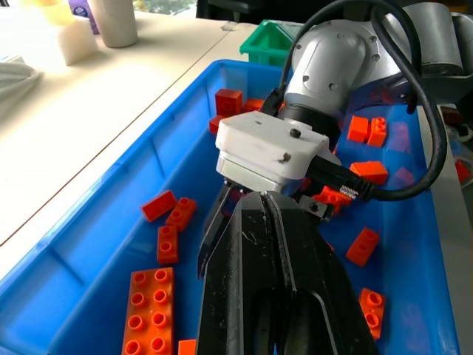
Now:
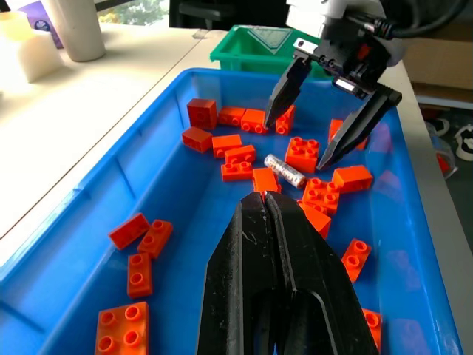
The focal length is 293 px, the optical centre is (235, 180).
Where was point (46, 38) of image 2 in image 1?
[85, 23]
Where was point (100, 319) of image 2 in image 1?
[132, 278]
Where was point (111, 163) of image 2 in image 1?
[147, 142]
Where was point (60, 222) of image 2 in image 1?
[103, 190]
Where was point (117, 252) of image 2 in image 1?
[147, 223]
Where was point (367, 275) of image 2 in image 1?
[375, 259]
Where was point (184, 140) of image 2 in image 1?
[210, 127]
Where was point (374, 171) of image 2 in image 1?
[390, 168]
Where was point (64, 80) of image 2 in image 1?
[99, 65]
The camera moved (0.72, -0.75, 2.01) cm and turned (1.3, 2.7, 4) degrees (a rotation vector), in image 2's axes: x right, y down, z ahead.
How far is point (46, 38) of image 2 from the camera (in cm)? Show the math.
In image 1: (85, 23)
Lens distortion: small
Corrected for the turn = (85, 23) rotated by (-1.3, -2.7, -4) degrees = (58, 39)
Parallax in x = 58 − 46 = 12 px
Pixels from centre = 58 − 235 = -177 px
Depth = (focal length × move right − pixels from centre × move ahead) ÷ parallax = (293 × 0.72 − (-177) × 2.01) ÷ 12 = (210.96 − (-355.77)) ÷ 12 = 566.73 ÷ 12 = 47.2 cm
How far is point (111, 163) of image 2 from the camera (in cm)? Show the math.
In image 1: (147, 142)
Lens distortion: small
Corrected for the turn = (147, 142) rotated by (-1.3, -2.7, -4) degrees = (130, 155)
Parallax in x = 130 − 111 = 19 px
Pixels from centre = 130 − 235 = -105 px
Depth = (focal length × move right − pixels from centre × move ahead) ÷ parallax = (293 × 0.72 − (-105) × 2.01) ÷ 19 = (210.96 − (-211.05)) ÷ 19 = 422.01 ÷ 19 = 22.2 cm
